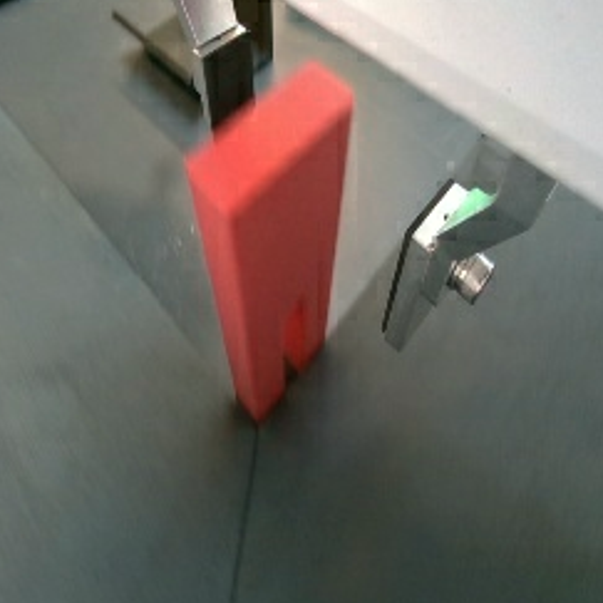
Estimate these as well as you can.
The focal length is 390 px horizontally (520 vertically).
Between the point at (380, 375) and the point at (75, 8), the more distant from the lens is the point at (75, 8).
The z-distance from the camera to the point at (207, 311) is 11 inches.
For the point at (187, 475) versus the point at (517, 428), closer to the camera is the point at (187, 475).
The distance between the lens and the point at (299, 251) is 7 inches.
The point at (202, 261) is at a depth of 12 inches.
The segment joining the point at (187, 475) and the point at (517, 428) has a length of 8 inches.
